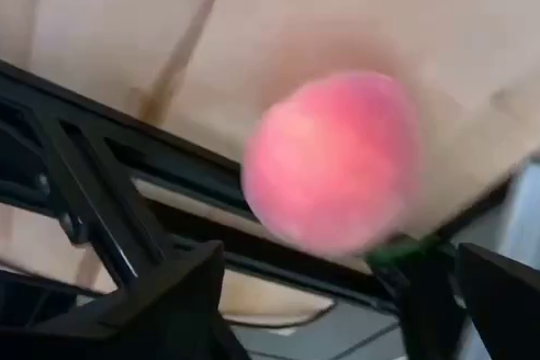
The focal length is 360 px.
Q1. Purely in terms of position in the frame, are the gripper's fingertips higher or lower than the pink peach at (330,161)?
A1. Lower.

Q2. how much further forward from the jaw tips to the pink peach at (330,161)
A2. 35 millimeters.

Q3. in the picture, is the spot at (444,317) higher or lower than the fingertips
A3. Lower.

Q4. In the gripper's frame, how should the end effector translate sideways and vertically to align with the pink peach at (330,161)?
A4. Left by 5 millimeters and up by 22 millimeters.

